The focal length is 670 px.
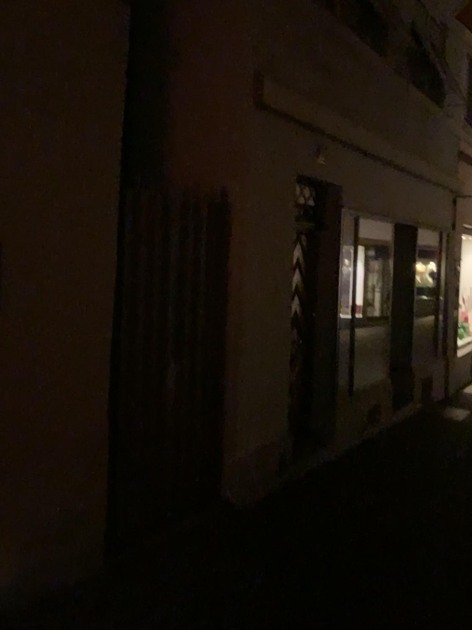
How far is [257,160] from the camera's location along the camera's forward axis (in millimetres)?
4649

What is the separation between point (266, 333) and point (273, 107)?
1624 mm

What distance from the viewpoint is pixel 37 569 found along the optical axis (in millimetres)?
3293

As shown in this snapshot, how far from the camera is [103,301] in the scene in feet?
11.5

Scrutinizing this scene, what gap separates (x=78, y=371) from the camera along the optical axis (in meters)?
3.42

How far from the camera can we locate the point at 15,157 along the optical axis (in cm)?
292

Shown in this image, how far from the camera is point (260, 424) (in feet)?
16.4

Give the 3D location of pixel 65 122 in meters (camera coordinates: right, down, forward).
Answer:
(-0.81, -0.91, 3.15)

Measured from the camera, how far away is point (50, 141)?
308 centimetres

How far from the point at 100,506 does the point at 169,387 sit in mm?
860

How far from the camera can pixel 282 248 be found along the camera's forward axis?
4955mm

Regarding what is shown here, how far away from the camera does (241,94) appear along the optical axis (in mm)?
4563

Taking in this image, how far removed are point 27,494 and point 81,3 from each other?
234cm

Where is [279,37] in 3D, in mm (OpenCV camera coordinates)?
(305, -1938, 4592)

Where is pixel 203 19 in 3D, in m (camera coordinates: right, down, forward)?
(-0.22, -2.06, 4.57)

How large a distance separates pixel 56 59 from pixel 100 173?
0.59 m
